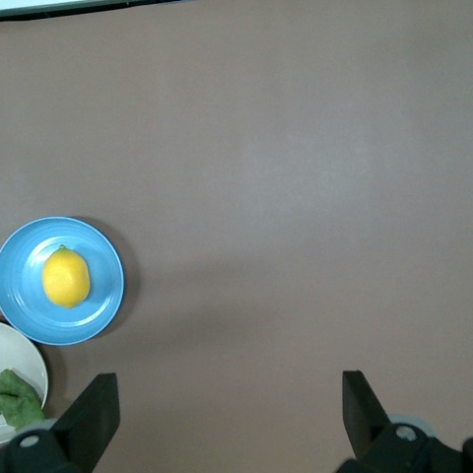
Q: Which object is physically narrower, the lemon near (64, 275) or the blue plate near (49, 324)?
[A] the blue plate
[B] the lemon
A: [B] the lemon
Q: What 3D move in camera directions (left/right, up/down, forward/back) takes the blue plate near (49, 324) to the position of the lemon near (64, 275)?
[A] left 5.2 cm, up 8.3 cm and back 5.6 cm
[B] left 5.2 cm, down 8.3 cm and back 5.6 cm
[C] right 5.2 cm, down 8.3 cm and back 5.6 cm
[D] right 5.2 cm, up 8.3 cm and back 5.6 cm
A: [D] right 5.2 cm, up 8.3 cm and back 5.6 cm
